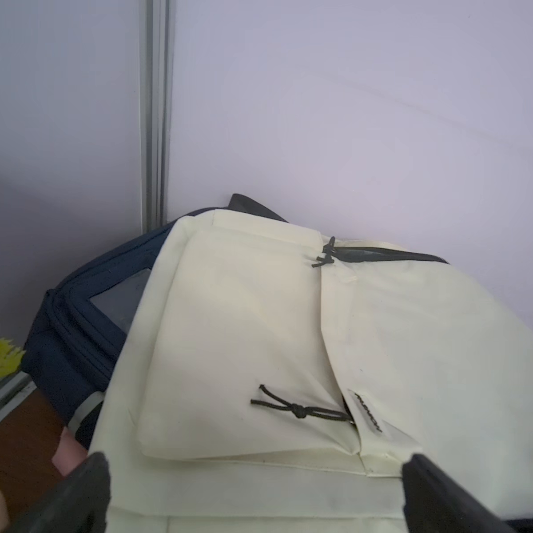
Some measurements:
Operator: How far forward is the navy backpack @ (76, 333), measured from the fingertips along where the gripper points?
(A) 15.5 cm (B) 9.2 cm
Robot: A
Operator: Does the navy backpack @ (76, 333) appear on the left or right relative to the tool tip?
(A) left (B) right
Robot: A
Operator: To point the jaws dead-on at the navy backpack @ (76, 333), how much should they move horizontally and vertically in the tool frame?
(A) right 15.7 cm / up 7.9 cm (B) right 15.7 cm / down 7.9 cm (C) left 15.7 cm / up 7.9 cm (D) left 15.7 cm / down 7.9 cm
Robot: D
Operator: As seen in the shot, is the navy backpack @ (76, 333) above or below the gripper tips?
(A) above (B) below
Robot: A
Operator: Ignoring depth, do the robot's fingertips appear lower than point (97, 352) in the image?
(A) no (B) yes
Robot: B
